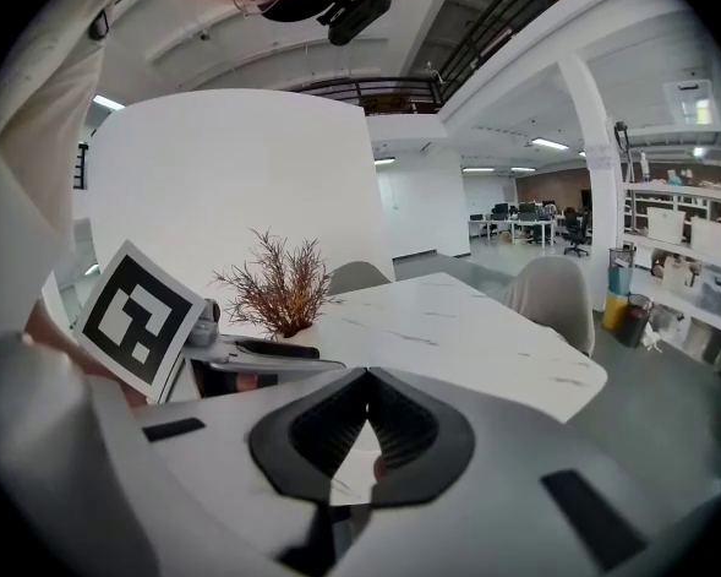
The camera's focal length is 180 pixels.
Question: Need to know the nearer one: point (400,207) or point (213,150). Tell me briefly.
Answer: Of point (400,207) and point (213,150), the lower depth value goes to point (213,150).

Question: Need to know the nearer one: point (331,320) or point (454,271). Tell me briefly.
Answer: Of point (331,320) and point (454,271), the lower depth value goes to point (331,320).

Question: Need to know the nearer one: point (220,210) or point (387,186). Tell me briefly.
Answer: Of point (220,210) and point (387,186), the lower depth value goes to point (220,210).

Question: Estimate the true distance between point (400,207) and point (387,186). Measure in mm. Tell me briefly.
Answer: The vector from point (400,207) to point (387,186) has a length of 564 millimetres.

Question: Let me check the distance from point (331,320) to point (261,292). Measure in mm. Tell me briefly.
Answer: The distance separating point (331,320) and point (261,292) is roughly 273 millimetres.

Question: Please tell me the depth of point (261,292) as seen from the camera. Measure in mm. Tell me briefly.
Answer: Seen from the camera, point (261,292) lies at a depth of 341 millimetres.

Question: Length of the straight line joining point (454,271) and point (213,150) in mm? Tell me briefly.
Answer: The segment joining point (454,271) and point (213,150) has a length of 3534 millimetres.

